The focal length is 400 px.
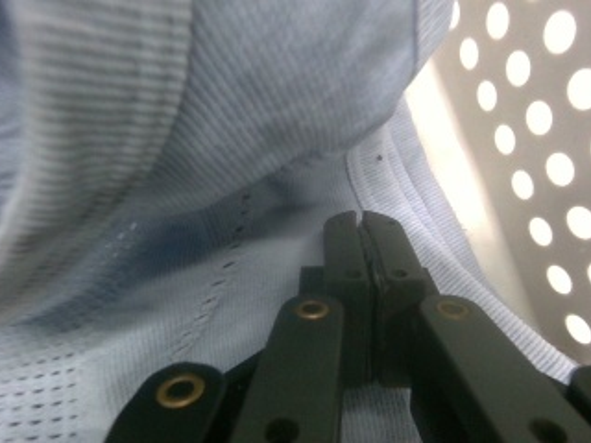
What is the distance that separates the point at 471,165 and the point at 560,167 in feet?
0.12

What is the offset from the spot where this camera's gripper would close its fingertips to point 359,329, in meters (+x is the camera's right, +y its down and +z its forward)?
(-0.004, 0.014, -0.034)

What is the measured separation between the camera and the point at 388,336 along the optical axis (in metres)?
0.08

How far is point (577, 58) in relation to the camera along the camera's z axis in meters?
0.09

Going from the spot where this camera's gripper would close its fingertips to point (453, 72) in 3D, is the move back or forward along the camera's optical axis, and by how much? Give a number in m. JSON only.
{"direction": "forward", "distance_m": 0.020}

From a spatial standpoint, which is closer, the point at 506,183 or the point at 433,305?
the point at 433,305

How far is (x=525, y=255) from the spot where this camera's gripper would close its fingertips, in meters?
0.06

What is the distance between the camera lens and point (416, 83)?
0.469 feet

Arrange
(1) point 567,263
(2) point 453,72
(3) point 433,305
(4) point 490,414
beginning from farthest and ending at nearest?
(2) point 453,72 > (1) point 567,263 > (3) point 433,305 > (4) point 490,414

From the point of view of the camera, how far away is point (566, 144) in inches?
3.83

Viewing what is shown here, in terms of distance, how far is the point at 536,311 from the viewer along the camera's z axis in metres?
0.13

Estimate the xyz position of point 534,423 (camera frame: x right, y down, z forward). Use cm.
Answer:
(3.0, 2.5, 4.8)

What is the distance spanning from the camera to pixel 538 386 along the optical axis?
52 mm

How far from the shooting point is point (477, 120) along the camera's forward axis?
12.9cm

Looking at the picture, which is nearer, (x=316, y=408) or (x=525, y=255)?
(x=316, y=408)

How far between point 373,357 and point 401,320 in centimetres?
1.0

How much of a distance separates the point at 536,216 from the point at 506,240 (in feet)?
0.06

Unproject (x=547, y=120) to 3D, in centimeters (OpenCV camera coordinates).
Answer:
(6.6, -2.6, 10.1)

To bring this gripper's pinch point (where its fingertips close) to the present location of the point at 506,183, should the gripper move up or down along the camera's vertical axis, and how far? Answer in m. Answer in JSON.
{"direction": "up", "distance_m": 0.020}

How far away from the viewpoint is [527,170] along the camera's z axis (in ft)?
0.37

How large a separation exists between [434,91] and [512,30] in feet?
0.13

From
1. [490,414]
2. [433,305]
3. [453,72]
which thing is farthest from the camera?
[453,72]

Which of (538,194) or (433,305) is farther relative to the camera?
(538,194)

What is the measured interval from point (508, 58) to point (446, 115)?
3.5 centimetres

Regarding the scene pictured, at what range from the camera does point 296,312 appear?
0.07 meters

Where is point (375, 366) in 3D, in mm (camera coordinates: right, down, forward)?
(16, 30, 81)

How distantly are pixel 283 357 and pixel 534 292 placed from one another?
10.3 centimetres
